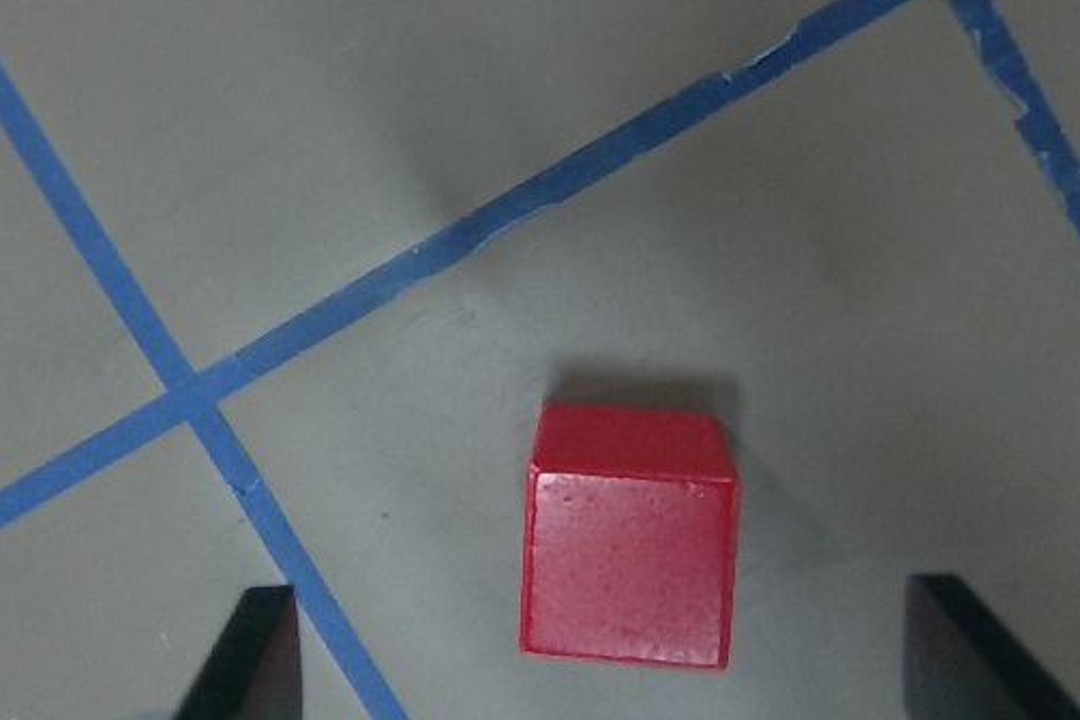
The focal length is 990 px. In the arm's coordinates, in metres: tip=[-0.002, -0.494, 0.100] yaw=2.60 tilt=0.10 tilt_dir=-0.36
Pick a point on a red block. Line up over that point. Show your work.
Red block: at (633, 489)
Going straight down, the gripper lands at: (600, 479)
Error right in the picture ≈ 0.007 m
Error up in the picture ≈ -0.002 m
Picture right, in the arm's axes = (cos(yaw), sin(yaw)) = (cos(2.60), sin(2.60)) = (-0.857, 0.516)
Picture up, in the arm's axes = (-sin(yaw), cos(yaw)) = (-0.516, -0.857)
Move = error right * picture right + error up * picture up = 0.007 * (-0.857, 0.516) + (-0.002) * (-0.516, -0.857) = (-0.005, 0.005) m
Goal = tip + move = (-0.002, -0.494) + (-0.005, 0.005) = (-0.007, -0.489) m
Length of the move = sqrt((-0.005)^2 + 0.005^2) = 0.007 m
Lined up to begin with (within 0.02 m)? 0.007 < 0.02, so yes
